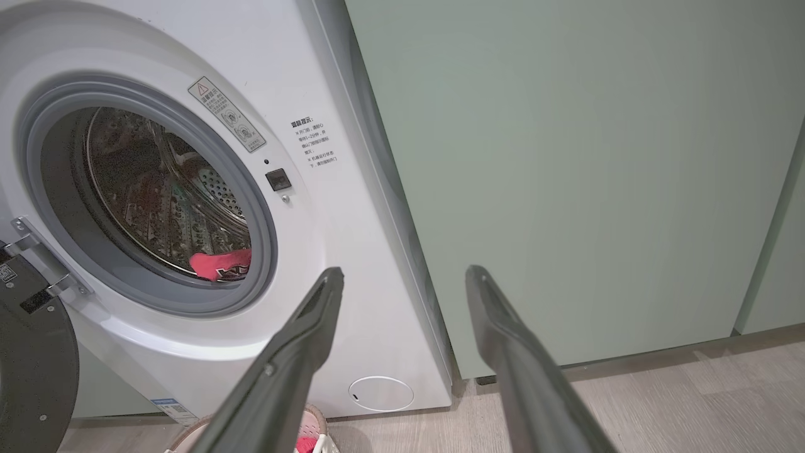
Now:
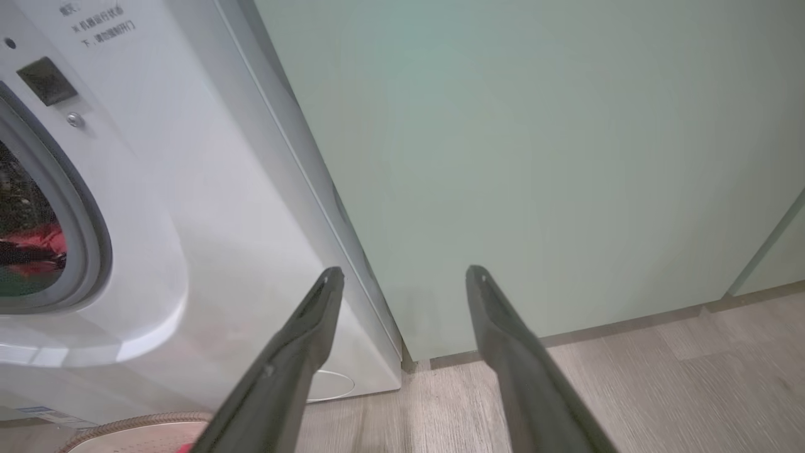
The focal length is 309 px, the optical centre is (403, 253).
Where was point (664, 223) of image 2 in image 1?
[652, 266]
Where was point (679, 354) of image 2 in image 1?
[702, 389]
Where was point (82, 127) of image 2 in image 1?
[287, 202]
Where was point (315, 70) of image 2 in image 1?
[416, 176]
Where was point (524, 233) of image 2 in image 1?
[543, 271]
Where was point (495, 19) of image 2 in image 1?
[511, 150]
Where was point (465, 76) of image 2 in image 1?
[496, 177]
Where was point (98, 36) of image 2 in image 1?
[318, 163]
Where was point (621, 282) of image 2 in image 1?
[630, 314]
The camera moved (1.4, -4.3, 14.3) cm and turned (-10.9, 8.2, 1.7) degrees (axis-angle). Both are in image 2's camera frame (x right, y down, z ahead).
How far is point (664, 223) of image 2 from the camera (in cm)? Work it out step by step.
Match in image 1: (652, 266)
Lens distortion: small
With the camera's turn undone = (652, 266) rotated by (10.9, -8.2, -1.7) degrees = (588, 202)
Parallax in x = 588 - 664 = -76 px
Pixels from centre = 588 - 403 = 185 px
Depth = (focal length * move right - pixels from centre * move ahead) / parallax = (309 * 1.4 - 185 * 14.3) / (-76) = (432.6 - 2645.5) / (-76) = -2212.9 / (-76) = 29.1 cm
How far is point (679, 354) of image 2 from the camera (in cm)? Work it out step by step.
Match in image 1: (702, 389)
Lens distortion: too large to triangulate
Estimated depth: about 44.7 cm
